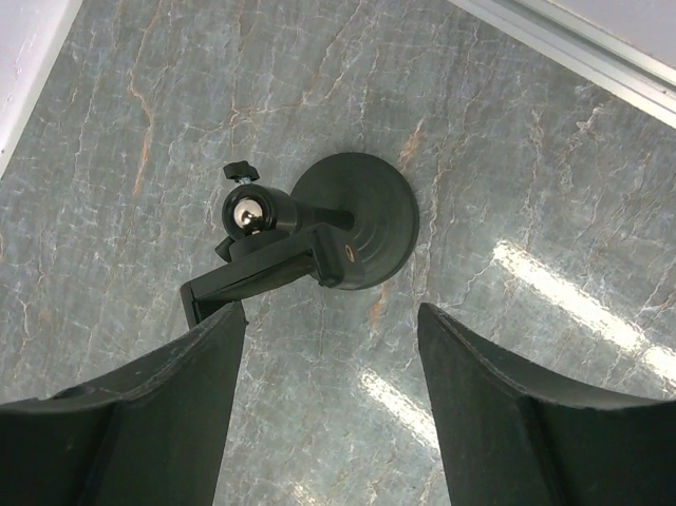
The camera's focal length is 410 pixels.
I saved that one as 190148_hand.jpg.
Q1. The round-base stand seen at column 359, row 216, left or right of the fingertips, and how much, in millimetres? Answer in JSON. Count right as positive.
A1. {"right_mm": 22}

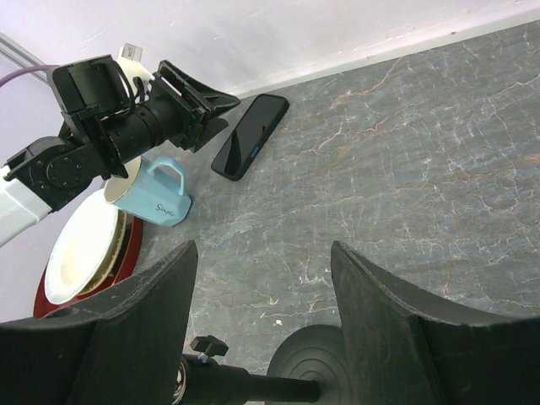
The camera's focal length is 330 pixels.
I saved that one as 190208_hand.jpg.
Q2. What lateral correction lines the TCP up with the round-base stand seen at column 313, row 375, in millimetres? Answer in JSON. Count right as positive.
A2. {"right_mm": 41}

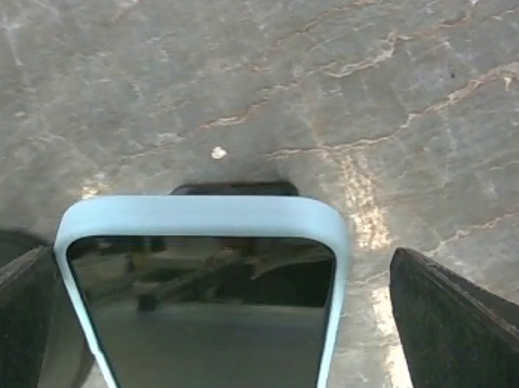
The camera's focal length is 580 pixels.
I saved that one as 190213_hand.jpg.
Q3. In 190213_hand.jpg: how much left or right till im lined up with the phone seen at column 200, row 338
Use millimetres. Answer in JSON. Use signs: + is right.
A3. {"right_mm": -7}

